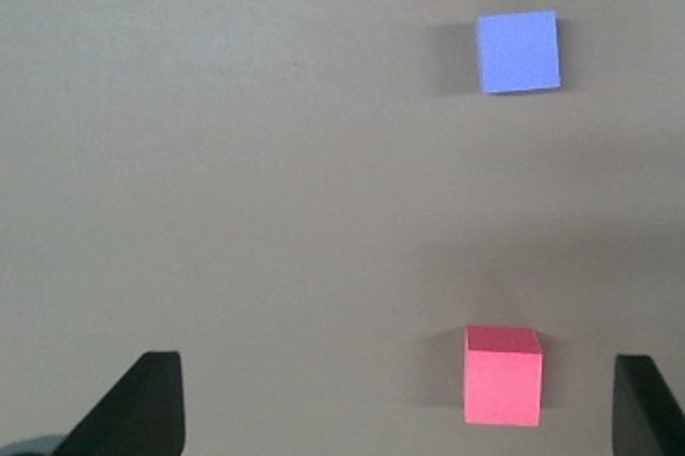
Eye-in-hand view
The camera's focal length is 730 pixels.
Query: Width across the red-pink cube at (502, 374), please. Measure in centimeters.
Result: 6.3 centimeters
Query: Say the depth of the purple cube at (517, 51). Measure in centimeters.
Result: About 57.8 centimeters from the camera.
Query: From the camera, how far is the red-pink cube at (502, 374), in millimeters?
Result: Maybe 598 millimeters.
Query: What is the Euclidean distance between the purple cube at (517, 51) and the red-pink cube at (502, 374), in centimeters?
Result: Somewhere around 26.3 centimeters.
